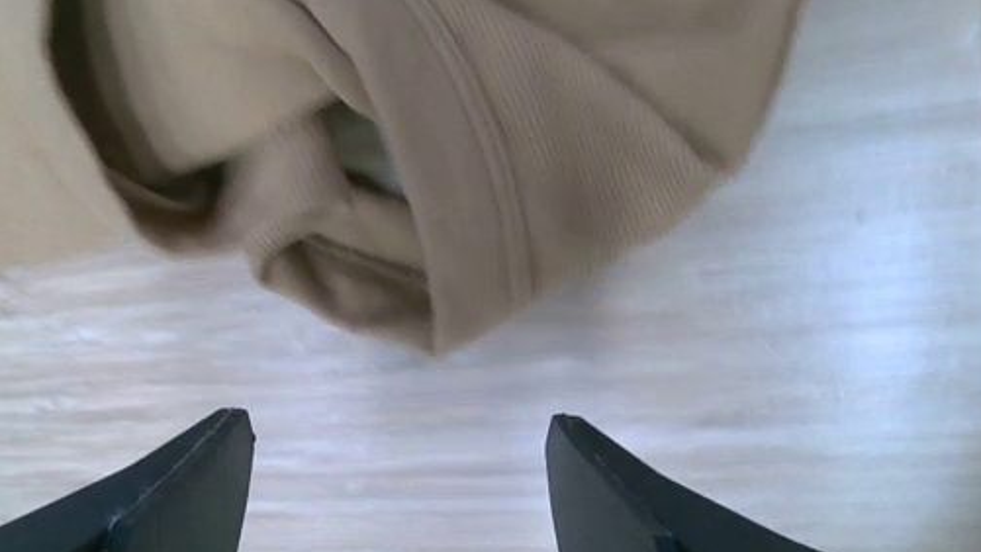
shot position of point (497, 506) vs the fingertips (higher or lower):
Lower.
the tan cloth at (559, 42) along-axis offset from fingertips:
0.073 metres.
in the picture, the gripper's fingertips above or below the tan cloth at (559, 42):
Below.
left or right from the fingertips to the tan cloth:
Right.
